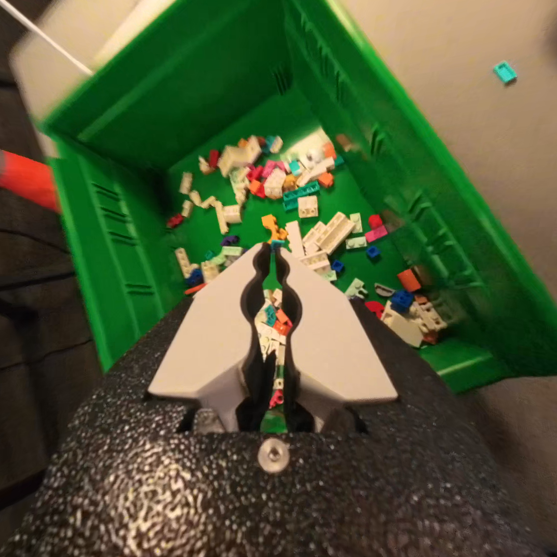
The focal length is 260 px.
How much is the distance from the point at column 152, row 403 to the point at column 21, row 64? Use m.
0.587 meters

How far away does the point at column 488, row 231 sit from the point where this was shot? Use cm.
10.6 centimeters

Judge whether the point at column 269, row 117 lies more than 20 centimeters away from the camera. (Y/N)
Y

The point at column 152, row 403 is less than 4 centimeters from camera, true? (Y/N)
N

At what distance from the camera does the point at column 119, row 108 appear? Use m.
0.202 meters

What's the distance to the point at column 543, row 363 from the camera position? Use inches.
4.4 inches

